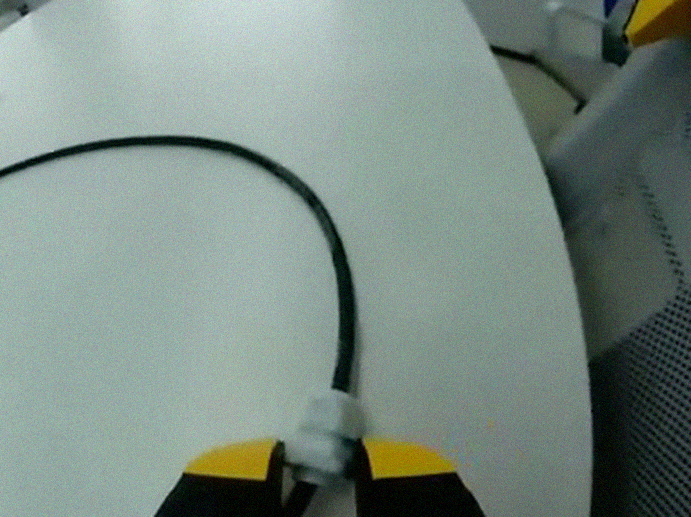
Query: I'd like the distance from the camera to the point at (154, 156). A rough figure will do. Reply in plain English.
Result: Around 22 cm.
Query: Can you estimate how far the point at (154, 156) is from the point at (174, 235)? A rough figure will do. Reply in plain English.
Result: Around 7 cm.
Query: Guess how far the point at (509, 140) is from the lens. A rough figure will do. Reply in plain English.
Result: About 24 cm from the camera.
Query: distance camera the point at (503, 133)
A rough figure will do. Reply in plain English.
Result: About 25 cm from the camera.
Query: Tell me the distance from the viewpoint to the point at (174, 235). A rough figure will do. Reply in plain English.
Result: Roughly 18 cm from the viewpoint.
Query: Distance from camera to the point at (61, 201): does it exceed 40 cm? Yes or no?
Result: no
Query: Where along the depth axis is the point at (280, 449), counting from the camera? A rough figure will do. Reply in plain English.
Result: Approximately 11 cm.
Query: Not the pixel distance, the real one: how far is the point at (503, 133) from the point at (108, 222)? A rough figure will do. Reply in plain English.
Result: Somewhere around 27 cm.
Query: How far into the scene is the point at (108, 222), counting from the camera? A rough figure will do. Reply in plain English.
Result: I'd say 19 cm.
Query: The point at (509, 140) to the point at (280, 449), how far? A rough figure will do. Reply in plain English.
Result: Straight line: 24 cm.
